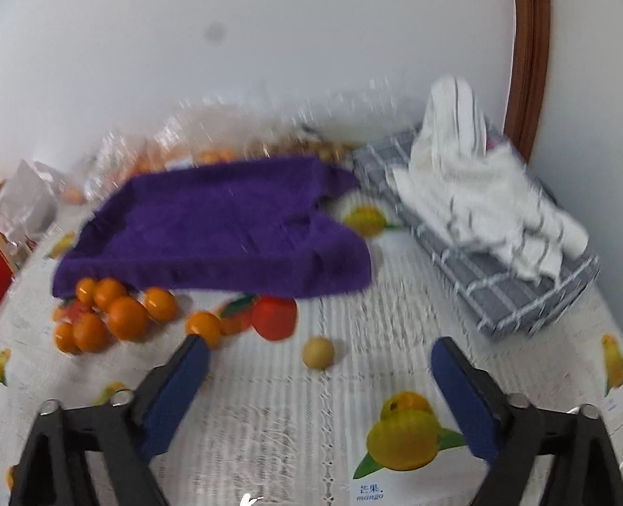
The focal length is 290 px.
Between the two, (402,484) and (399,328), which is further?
(399,328)

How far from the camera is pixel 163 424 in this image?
70 mm

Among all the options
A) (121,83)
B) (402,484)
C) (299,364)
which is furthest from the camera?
(121,83)

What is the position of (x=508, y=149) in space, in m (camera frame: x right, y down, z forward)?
(0.217, -0.116, 0.256)

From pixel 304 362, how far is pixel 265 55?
0.48 meters

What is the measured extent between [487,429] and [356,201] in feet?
1.11

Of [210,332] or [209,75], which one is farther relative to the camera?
[209,75]

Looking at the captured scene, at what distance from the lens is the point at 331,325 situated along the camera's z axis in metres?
0.24

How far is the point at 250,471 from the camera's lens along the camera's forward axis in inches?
6.09

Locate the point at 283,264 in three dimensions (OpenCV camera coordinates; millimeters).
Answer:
(-24, 10, 256)

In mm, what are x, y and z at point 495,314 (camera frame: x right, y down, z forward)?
(151, 50, 203)

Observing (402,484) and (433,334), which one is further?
(433,334)

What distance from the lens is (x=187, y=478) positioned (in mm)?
147

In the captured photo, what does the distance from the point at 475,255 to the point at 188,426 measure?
0.962ft

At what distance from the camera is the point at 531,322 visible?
20.1cm

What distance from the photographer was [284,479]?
15.0 centimetres

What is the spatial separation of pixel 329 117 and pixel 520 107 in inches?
15.55

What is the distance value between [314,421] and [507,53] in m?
0.66

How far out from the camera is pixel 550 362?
18.3cm

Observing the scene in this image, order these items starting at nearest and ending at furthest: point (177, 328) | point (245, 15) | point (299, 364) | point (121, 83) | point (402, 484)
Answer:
point (402, 484) → point (299, 364) → point (177, 328) → point (245, 15) → point (121, 83)

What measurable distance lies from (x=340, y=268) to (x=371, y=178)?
15.7cm

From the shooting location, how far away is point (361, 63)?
424mm

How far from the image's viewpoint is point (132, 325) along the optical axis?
0.736 feet
